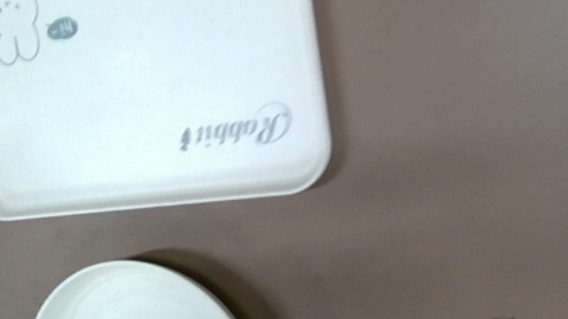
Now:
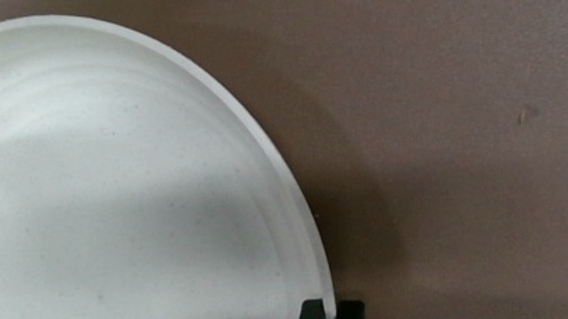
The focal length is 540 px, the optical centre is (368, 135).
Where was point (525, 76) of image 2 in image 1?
[315, 266]
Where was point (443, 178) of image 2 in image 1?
[287, 308]
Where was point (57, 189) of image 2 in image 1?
[113, 315]
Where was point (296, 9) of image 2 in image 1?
[218, 233]
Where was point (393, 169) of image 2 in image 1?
[266, 304]
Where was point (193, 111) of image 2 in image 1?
[175, 281]
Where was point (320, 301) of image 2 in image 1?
on the gripper
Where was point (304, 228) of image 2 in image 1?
out of view
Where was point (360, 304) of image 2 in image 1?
on the gripper
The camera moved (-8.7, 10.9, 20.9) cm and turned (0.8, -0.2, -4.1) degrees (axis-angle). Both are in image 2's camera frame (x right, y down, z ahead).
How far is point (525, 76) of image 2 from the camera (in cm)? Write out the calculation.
In image 1: (315, 266)
Lens distortion: small
With the camera's turn undone = (315, 266) rotated by (-0.8, 0.2, 4.1) degrees = (307, 270)
Parallax in x = 307 − 525 = -218 px
Pixels from centre = 307 − 368 = -61 px
Depth = (focal length × move right − pixels from centre × move ahead) ÷ parallax = (540 × (-8.7) − (-61) × 20.9) ÷ (-218) = (-4698 − (-1274.9)) ÷ (-218) = -3423.1 ÷ (-218) = 15.7 cm
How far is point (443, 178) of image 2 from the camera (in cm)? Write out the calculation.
In image 1: (287, 308)
Lens distortion: small
With the camera's turn undone = (287, 308) rotated by (-0.8, 0.2, 4.1) degrees = (276, 310)
Parallax in x = 276 − 443 = -167 px
Pixels from centre = 276 − 368 = -92 px
Depth = (focal length × move right − pixels from centre × move ahead) ÷ parallax = (540 × (-8.7) − (-92) × 20.9) ÷ (-167) = (-4698 − (-1922.8)) ÷ (-167) = -2775.2 ÷ (-167) = 16.6 cm
